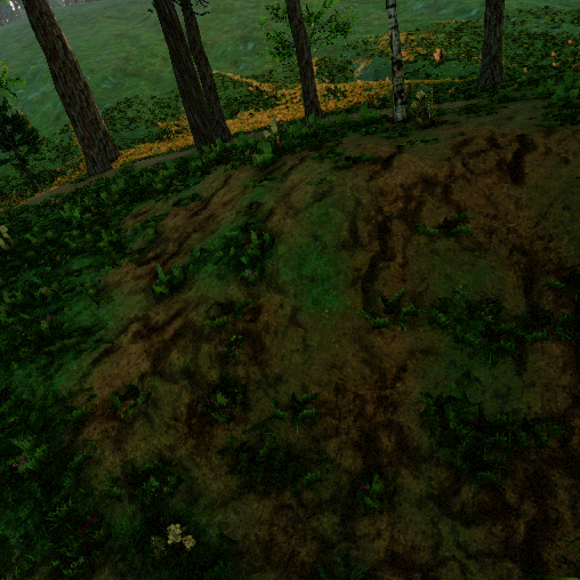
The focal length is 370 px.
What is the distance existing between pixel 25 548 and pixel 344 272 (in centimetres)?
567

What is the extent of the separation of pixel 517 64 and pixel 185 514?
2561 cm

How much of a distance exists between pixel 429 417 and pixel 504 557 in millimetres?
1755

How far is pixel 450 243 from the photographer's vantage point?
18.8ft

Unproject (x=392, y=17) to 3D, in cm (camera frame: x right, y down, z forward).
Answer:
(256, -670, 934)

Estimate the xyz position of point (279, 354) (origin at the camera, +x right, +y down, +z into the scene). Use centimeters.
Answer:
(-15, 102, 564)

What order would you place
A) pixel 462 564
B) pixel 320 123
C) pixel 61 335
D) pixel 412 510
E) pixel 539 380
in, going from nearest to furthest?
pixel 462 564
pixel 412 510
pixel 539 380
pixel 61 335
pixel 320 123

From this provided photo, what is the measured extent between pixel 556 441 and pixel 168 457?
5.29m

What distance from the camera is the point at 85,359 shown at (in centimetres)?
636

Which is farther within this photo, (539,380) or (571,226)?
(571,226)

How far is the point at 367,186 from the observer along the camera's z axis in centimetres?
652

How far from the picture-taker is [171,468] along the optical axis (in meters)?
5.19

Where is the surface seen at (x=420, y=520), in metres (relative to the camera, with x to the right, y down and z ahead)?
(1.67, 2.94, 4.40)

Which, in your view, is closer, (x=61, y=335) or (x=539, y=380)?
(x=539, y=380)

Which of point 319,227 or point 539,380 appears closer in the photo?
point 539,380

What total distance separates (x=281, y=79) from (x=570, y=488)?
119 ft

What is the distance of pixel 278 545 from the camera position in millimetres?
4570

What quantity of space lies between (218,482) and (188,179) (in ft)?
28.7

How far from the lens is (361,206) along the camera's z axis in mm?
6335

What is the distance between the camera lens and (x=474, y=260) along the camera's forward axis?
560cm

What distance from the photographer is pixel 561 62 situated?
20028 mm

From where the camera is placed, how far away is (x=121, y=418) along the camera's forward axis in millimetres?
5362

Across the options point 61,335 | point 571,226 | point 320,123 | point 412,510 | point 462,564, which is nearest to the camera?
point 462,564
